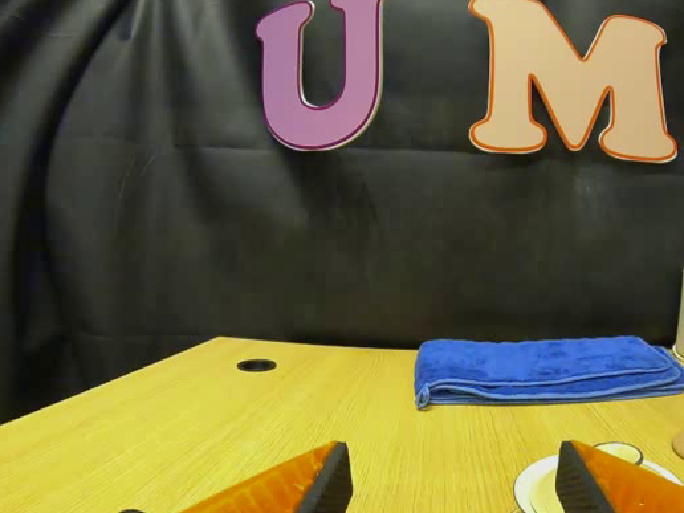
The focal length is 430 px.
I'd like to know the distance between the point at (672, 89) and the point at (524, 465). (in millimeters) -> 662 millimeters
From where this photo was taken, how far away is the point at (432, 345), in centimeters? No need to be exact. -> 56 centimeters
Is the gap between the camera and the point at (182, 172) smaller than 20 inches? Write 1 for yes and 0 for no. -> 0
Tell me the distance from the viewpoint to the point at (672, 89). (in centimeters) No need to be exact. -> 48 centimeters
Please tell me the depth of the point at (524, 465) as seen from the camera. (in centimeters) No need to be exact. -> 27 centimeters
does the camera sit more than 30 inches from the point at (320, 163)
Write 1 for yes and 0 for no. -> 0
